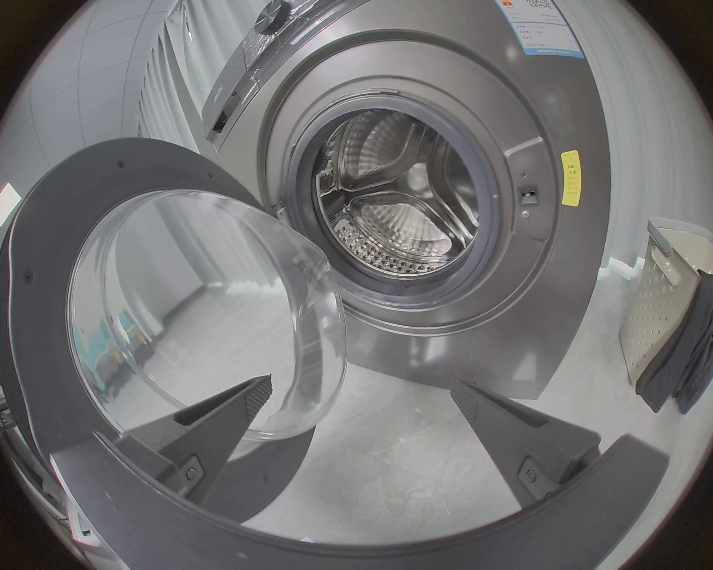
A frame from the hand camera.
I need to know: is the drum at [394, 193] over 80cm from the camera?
no
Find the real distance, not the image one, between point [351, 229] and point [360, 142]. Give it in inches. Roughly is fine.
10in
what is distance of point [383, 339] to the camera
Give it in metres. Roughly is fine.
0.42m
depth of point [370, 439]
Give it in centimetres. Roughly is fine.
41cm
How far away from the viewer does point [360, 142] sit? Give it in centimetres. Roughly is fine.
46cm
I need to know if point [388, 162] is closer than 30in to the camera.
yes
